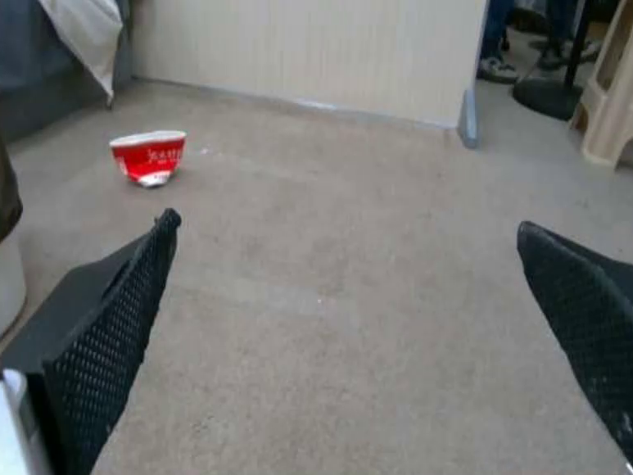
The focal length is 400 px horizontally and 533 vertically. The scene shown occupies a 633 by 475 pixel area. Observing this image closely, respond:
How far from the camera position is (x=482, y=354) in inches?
23.03

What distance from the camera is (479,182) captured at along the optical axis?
3.391 feet

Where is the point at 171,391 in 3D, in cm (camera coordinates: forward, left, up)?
(50.6, 18.3, -14.7)

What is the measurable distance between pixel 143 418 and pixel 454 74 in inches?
45.87

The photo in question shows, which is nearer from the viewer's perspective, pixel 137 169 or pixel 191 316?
pixel 191 316

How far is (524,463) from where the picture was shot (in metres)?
0.458

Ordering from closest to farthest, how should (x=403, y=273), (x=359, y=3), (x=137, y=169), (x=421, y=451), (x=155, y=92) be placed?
(x=421, y=451)
(x=403, y=273)
(x=137, y=169)
(x=359, y=3)
(x=155, y=92)

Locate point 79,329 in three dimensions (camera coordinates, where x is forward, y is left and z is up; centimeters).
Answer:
(7.2, 4.3, -1.2)

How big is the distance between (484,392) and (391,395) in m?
0.127

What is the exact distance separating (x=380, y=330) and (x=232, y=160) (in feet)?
1.888

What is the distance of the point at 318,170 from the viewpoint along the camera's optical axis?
101.8 cm

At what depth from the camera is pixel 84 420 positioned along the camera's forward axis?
73 mm

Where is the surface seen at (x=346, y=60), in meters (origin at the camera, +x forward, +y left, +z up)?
(1.317, -0.099, 0.436)

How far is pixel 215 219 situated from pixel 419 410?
498 millimetres

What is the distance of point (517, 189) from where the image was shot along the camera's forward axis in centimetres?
101.5

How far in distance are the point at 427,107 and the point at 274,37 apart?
1.759 ft

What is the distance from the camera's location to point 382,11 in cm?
124.9

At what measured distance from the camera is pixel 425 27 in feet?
4.078

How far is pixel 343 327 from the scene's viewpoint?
61.4 cm

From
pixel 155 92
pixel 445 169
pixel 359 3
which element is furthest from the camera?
pixel 155 92

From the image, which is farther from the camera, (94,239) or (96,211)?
(96,211)

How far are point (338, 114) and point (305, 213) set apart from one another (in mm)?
556
